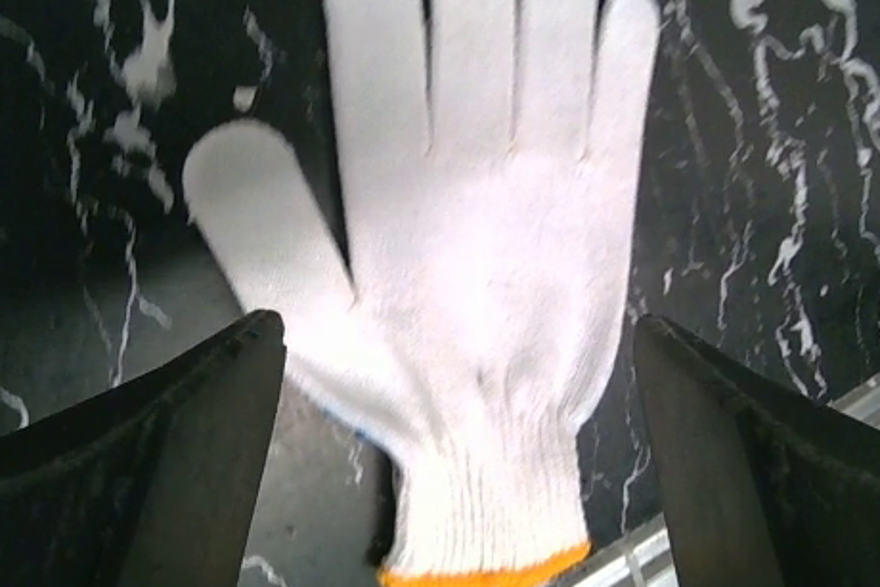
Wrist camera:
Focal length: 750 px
Q1. 10 centimetres forward along the gripper axis — would that still leave it short of the plain white knit glove seen at [462, 343]?
A1. no

